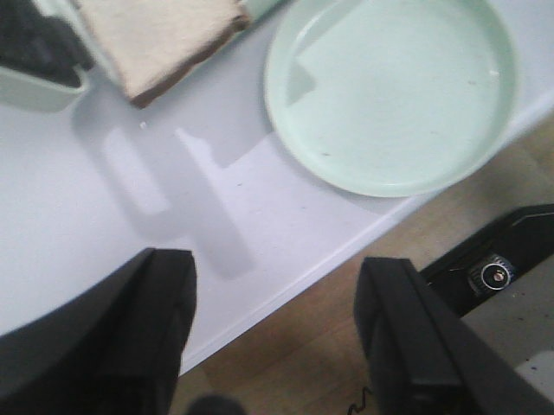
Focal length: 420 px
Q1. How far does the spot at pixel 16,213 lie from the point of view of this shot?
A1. 40.7 centimetres.

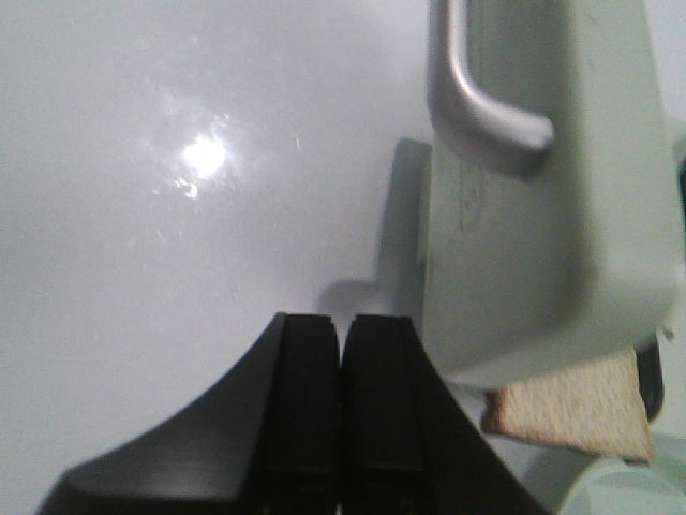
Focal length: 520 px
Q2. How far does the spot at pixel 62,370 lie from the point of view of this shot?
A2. 30.6 centimetres.

